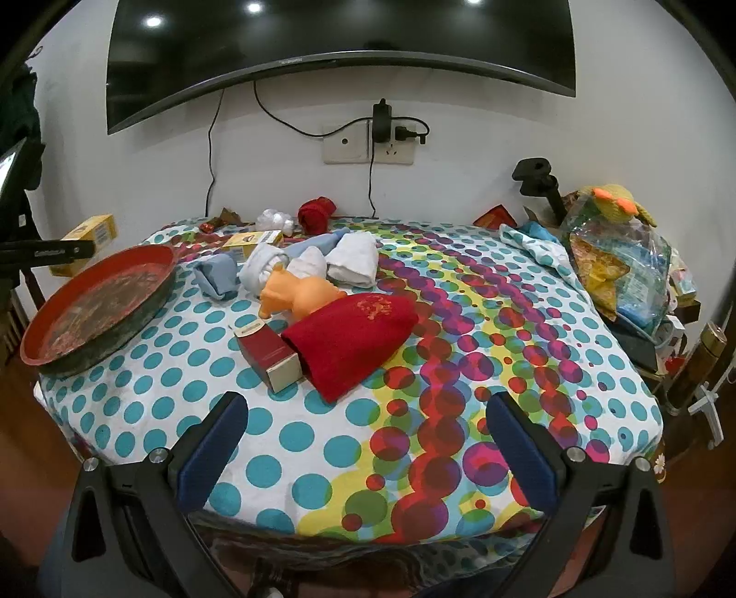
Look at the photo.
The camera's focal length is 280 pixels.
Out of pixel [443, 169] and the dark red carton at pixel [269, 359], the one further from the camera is pixel [443, 169].
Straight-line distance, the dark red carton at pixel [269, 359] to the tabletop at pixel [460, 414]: 15 cm.
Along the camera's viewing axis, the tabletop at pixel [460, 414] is 19 cm out.
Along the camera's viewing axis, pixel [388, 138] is 41 cm out.
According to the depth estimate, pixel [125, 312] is 23 cm from the camera.
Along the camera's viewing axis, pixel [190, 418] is 18 cm out.
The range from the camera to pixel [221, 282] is 30 cm.
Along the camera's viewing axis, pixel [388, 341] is 21 cm out.
